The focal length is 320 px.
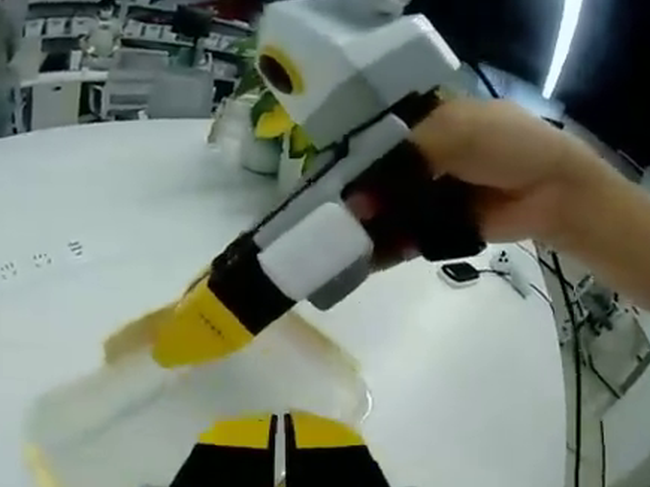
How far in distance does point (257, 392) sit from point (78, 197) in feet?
1.219

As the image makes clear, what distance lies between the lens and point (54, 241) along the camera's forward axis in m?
0.260

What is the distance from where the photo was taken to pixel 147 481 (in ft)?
0.418

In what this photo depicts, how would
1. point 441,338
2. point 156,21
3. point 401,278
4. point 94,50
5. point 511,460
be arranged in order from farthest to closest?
point 156,21, point 94,50, point 401,278, point 441,338, point 511,460

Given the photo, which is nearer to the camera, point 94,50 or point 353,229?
point 353,229

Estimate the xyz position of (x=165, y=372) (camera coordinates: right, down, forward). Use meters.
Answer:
(-0.119, 0.097, 0.201)

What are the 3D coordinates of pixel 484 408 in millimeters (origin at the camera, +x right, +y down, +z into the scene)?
(185, 176, 284)

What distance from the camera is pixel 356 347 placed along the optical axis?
0.304 metres

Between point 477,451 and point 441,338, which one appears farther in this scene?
point 441,338

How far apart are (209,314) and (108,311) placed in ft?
0.639

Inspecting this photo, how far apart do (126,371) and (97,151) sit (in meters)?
0.524

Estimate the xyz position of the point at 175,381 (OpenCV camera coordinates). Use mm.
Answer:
(-109, 103, 199)

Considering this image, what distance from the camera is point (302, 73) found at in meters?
0.109

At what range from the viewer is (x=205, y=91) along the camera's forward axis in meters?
2.219

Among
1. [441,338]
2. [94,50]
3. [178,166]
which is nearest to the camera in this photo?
[441,338]

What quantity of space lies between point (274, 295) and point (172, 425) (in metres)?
0.153

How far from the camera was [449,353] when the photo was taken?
0.347 meters

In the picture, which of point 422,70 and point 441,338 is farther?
point 441,338

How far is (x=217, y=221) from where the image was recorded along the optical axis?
415 mm

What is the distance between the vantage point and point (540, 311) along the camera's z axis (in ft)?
1.895

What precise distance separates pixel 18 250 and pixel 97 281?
122mm

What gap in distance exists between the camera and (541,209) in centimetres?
10.9

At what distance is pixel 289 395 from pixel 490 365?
28.2cm
